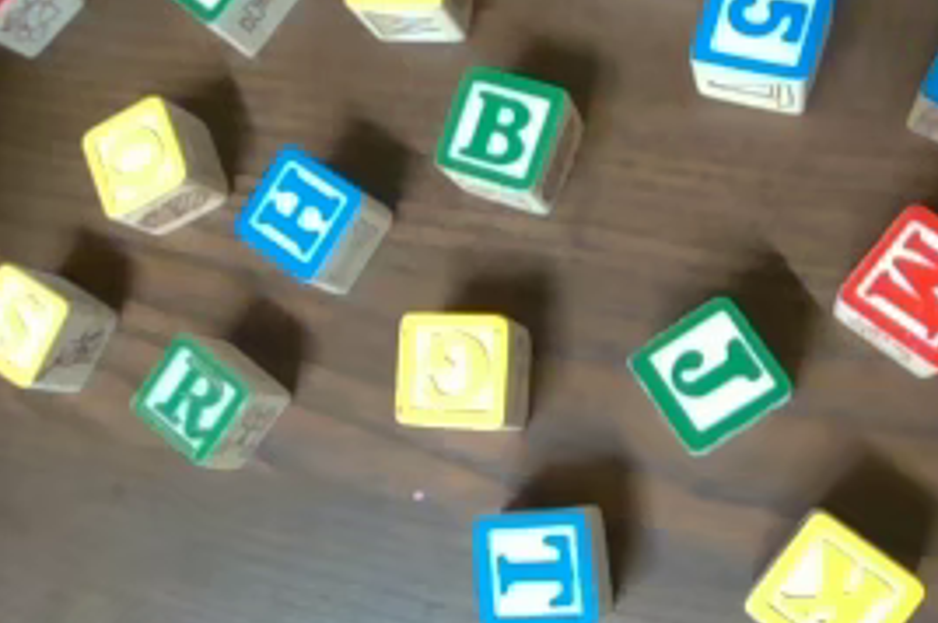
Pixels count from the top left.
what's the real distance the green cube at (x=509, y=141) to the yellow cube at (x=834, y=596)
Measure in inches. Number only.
5.5
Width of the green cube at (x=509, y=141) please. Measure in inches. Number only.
1.4
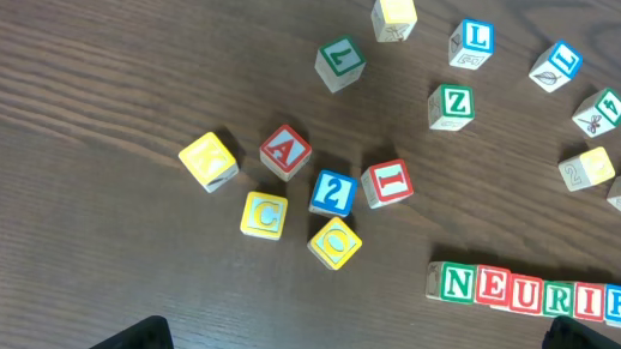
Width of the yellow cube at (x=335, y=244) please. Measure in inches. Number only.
1.2
